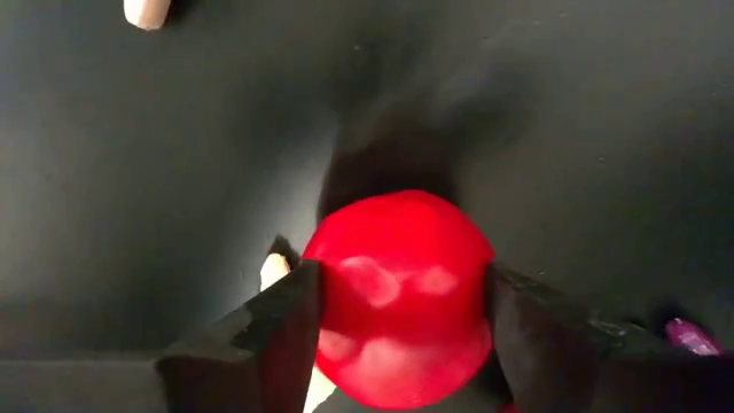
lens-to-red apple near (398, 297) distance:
0.099 m
